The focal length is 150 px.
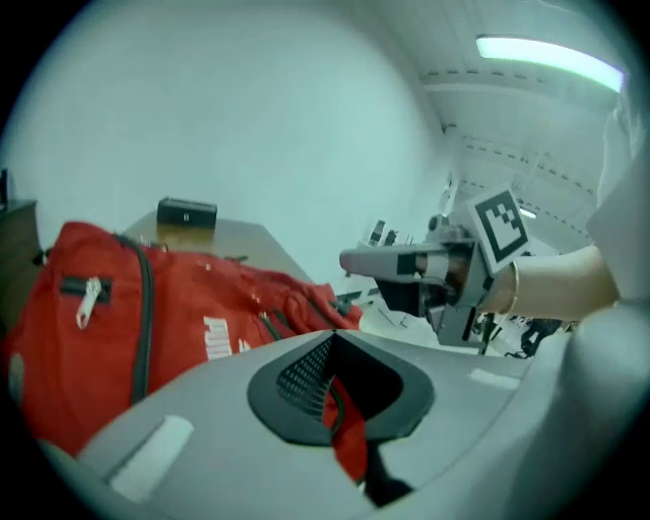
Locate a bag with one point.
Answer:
[349, 436]

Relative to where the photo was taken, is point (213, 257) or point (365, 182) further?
point (365, 182)

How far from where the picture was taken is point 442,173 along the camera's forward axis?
1.730 metres

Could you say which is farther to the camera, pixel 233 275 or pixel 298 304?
pixel 298 304

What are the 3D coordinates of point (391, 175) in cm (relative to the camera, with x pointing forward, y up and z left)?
(134.4, 83.5, -63.4)

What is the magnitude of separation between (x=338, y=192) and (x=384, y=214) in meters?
0.698

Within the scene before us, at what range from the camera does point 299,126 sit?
0.709 m

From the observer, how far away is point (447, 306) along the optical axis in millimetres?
121

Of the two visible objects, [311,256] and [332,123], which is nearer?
[332,123]

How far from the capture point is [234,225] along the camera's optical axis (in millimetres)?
661

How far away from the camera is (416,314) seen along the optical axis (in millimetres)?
162

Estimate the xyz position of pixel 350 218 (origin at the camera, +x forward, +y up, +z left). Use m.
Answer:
(1.291, 0.350, -0.202)

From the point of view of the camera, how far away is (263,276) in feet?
1.010

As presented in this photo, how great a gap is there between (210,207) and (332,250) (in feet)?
3.163

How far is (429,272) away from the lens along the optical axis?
11.9 cm

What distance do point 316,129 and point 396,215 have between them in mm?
1322

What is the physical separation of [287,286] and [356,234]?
1214mm

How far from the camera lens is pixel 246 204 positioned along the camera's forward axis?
0.762m
